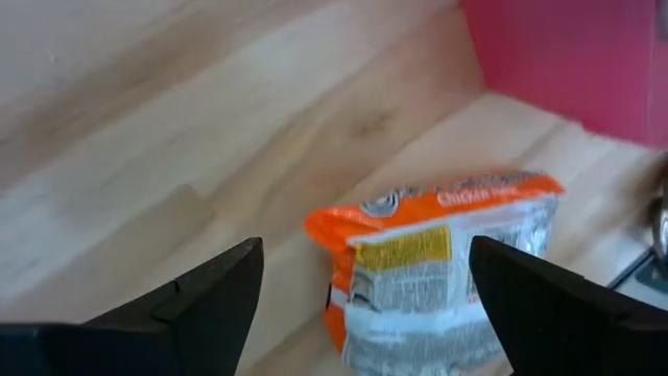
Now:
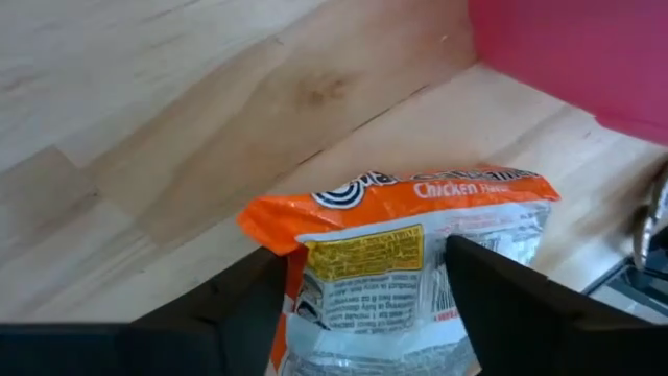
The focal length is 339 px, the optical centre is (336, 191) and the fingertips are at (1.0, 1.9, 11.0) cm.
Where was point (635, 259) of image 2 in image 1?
[656, 249]
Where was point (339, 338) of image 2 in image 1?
[389, 319]
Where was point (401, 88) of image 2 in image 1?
[430, 116]
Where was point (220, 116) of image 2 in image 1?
[297, 151]
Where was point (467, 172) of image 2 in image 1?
[480, 181]
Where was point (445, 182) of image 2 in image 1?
[462, 190]
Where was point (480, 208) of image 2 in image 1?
[494, 208]
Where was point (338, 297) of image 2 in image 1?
[385, 285]
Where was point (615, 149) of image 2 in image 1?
[617, 150]
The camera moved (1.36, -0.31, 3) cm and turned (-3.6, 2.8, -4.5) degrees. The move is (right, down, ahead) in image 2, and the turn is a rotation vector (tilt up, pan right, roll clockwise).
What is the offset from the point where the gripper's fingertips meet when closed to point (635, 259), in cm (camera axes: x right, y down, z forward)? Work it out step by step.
Match in image 1: (656, 249)
Lens distortion: small
Without the rotation = (656, 249) rotated by (3.6, -2.8, 4.5) degrees = (619, 248)
Parallax in x = 619 − 635 = -16 px
Pixels from centre = 619 − 336 = 283 px
Depth = (focal length × move right − pixels from centre × move ahead) / parallax = (339 × 1.36 − 283 × 3) / (-16) = (461.04 − 849) / (-16) = -387.96 / (-16) = 24.2 cm
Right of the camera ≈ 21.6 cm
Down from the camera ≈ 4.9 cm
Offset = (right, down, depth) − fingertips = (21.6, 4.9, 24.2) − (1.0, 1.9, 11.0) = (20.6, 3.0, 13.2) cm
Is that point where the fingertips would close? no
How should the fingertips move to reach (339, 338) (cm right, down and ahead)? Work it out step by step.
Match in image 1: (389, 319)
Lens distortion: small
Without the rotation = (389, 319) rotated by (3.6, -2.8, 4.5) degrees = (362, 298)
Parallax in y = 298 − 338 = -40 px
Pixels from centre = 298 − 191 = 107 px
Depth = (focal length × move down − pixels from centre × move ahead) / parallax = (339 × (-0.31) − 107 × 3) / (-40) = (-105.09 − 321) / (-40) = -426.09 / (-40) = 10.7 cm
Right of the camera = (x − centre x) × depth / focal length = (339 − 336) × 10.7 / 339 = 0.1 cm
Down from the camera = (y − centre y) × depth / focal length = (338 − 191) × 10.7 / 339 = 4.6 cm
Offset = (right, down, depth) − fingertips = (0.1, 4.6, 10.7) − (1.0, 1.9, 11.0) = (-0.9, 2.7, -0.3) cm
Is that point where the fingertips would close? no
